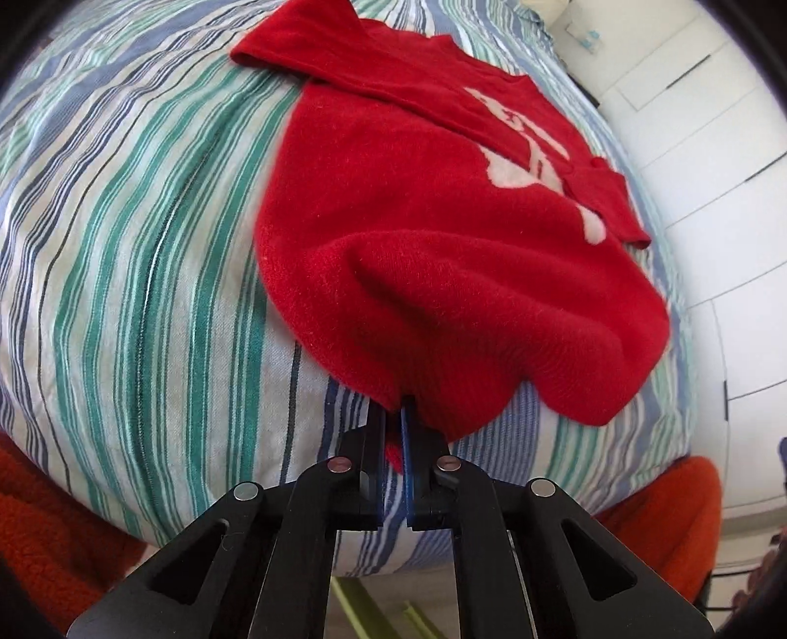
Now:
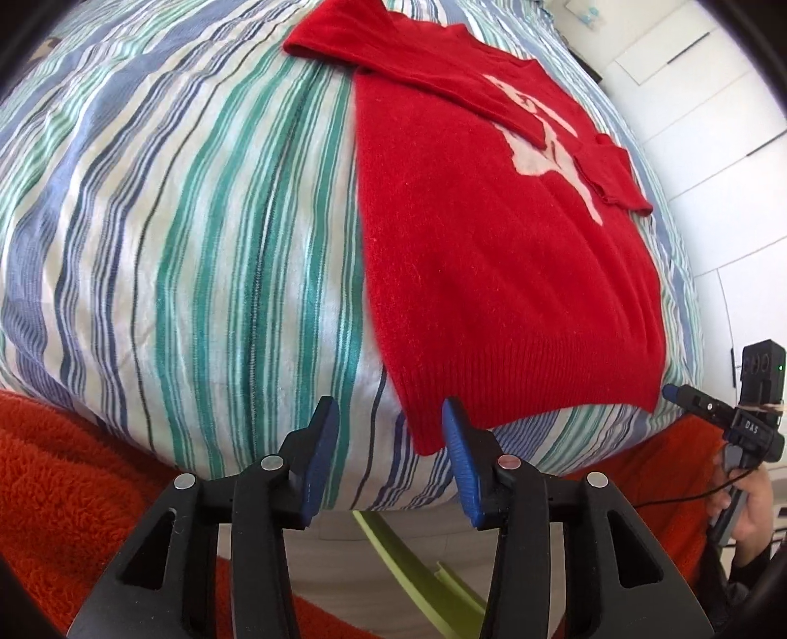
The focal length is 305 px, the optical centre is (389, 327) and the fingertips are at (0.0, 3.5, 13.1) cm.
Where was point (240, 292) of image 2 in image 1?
[123, 349]
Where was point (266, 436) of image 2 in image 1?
[166, 507]
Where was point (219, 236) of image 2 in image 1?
[108, 288]
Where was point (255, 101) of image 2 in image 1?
[178, 119]
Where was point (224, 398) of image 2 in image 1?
[121, 463]
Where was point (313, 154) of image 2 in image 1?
[224, 180]
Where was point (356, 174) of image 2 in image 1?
[262, 198]
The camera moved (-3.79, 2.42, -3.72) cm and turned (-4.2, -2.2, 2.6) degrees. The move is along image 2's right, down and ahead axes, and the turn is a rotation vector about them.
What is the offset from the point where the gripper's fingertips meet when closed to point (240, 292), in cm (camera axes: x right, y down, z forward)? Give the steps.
Same point in image 1: (123, 349)
Lens distortion: too large to triangulate
Estimated depth ~ 13.9 cm
Right of the camera ~ -7.5 cm
Down from the camera ~ -1.8 cm
From the fingertips = (right, down, depth) - fingertips = (-7.5, -1.8, 13.9) - (0.0, 3.5, 13.1) = (-7.5, -5.3, 0.8) cm
Would closing now pinch that exact spot? no
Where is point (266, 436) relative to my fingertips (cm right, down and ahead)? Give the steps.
Same point in image 1: (166, 507)
Lens distortion: too large to triangulate
Estimated depth ~ 14.2 cm
Right of the camera ~ -6.4 cm
Down from the camera ~ 5.6 cm
From the fingertips = (right, down, depth) - fingertips = (-6.4, 5.6, 14.2) - (0.0, 3.5, 13.1) = (-6.4, 2.1, 1.1) cm
Would closing now pinch that exact spot? no
